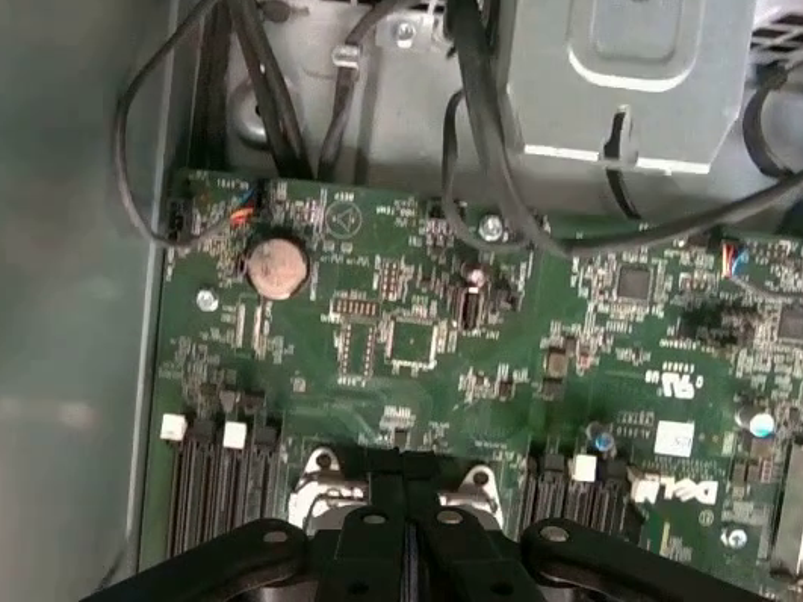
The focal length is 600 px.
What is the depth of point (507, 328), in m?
0.21
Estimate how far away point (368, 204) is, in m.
0.21
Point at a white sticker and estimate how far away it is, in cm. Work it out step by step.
Location: (673, 436)
Edge pixels: (655, 438), (693, 440)
Apparent size = sqrt((693 - 655)**2 + (440 - 438)**2) = 38 px
Real size ~ 1.4 cm
Depth = focal length * real size / apparent size = 600 * 1.4 / 38 = 22.1 cm
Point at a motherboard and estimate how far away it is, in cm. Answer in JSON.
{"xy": [649, 401], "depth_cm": 21.2}
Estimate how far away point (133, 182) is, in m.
0.18
